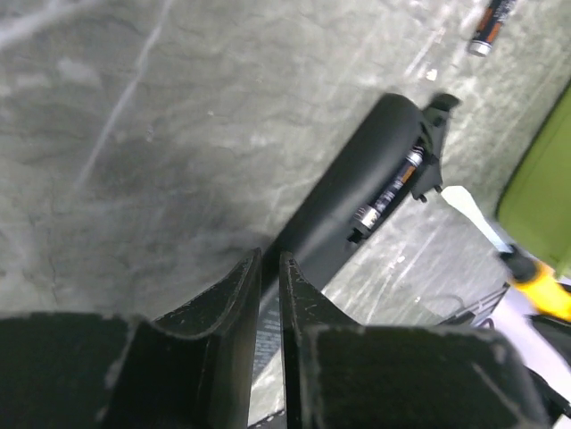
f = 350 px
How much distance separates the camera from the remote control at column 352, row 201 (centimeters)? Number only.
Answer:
15.8
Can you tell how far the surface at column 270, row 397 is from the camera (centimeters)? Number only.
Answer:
24.9
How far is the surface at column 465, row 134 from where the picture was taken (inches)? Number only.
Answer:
9.2
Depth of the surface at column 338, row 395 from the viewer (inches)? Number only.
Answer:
1.2
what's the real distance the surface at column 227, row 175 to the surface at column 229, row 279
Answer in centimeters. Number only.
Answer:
3.9
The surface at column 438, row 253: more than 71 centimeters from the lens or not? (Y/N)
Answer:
N
